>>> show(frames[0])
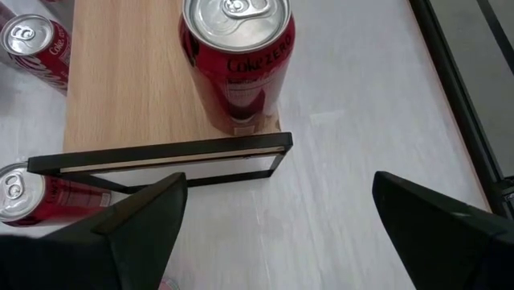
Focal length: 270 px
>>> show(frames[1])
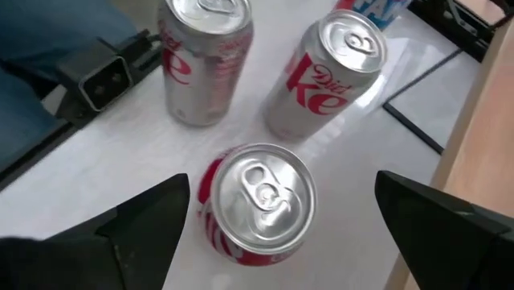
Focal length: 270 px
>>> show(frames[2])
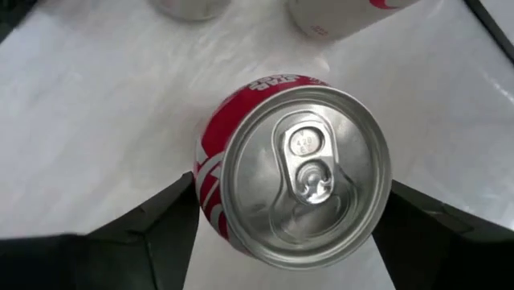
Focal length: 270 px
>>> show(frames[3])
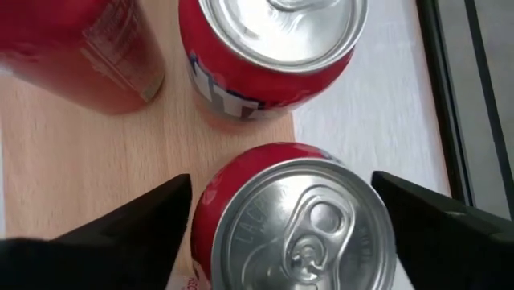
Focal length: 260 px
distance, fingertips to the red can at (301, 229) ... 41 mm
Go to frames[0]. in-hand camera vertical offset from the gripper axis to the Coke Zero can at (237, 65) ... 47 mm up
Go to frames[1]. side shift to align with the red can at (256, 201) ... 11 mm to the left
